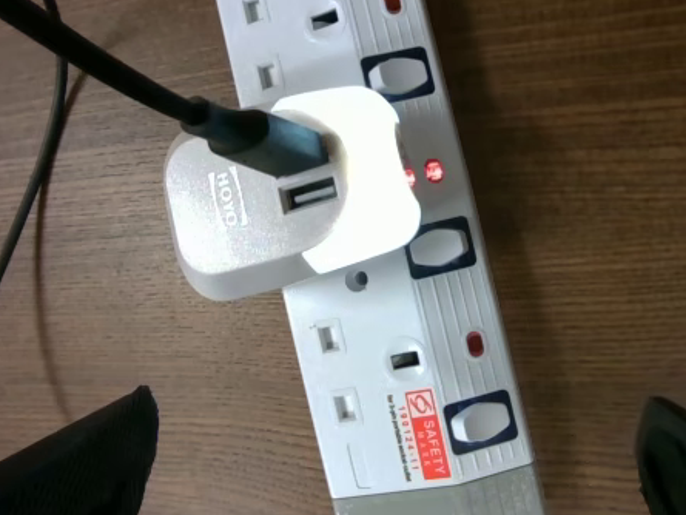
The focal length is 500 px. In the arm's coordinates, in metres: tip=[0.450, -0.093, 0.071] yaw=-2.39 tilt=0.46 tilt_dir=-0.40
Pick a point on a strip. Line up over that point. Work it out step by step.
Strip: pixel (370, 346)
Where the gripper would land: (435, 352)
Error right in the picture ≈ -0.020 m
Error up in the picture ≈ 0.001 m
Picture right, in the arm's axes = (cos(yaw), sin(yaw)) = (cos(-2.39), sin(-2.39)) = (-0.731, -0.683)
Picture up, in the arm's axes = (-sin(yaw), cos(yaw)) = (0.683, -0.731)
Move = error right × picture right + error up × picture up = -0.020 × (-0.731, -0.683) + 0.001 × (0.683, -0.731) = (0.015, 0.013) m
Target = tip + move = (0.450, -0.093) + (0.015, 0.013) = (0.465, -0.080) m
Distance to move = √(0.015² + 0.013²) = 0.01985 m
Lined up before moving (within 0.02 m)? 0.01985 < 0.02, so yes
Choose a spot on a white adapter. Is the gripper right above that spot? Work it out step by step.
White adapter: pixel (287, 193)
Where the gripper would land: (435, 352)
Error right in the picture ≈ -0.033 m
Error up in the picture ≈ 0.046 m
Picture right, in the arm's axes = (cos(yaw), sin(yaw)) = (cos(-2.39), sin(-2.39)) = (-0.731, -0.683)
Picture up, in the arm's axes = (-sin(yaw), cos(yaw)) = (0.683, -0.731)
Move = error right × picture right + error up × picture up = -0.033 × (-0.731, -0.683) + 0.046 × (0.683, -0.731) = (0.056, -0.011) m
Target = tip + move = (0.450, -0.093) + (0.056, -0.011) = (0.506, -0.104) m
Distance to move = √(0.056² + (-0.011)²) = 0.057 m
Lined up (within 0.02 m)? 0.057 ≥ 0.02, so no
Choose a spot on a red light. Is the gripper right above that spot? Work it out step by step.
Red light: pixel (435, 170)
Where the gripper would land: (435, 352)
Error right in the picture ≈ 0.000 m
Error up in the picture ≈ 0.055 m
Picture right, in the arm's axes = (cos(yaw), sin(yaw)) = (cos(-2.39), sin(-2.39)) = (-0.731, -0.683)
Picture up, in the arm's axes = (-sin(yaw), cos(yaw)) = (0.683, -0.731)
Move = error right × picture right + error up × picture up = 0.000 × (-0.731, -0.683) + 0.055 × (0.683, -0.731) = (0.038, -0.040) m
Target = tip + move = (0.450, -0.093) + (0.038, -0.040) = (0.488, -0.133) m
Distance to move = √(0.038² + (-0.040)²) = 0.055 m
Lined up (within 0.02 m)? 0.055 ≥ 0.02, so no
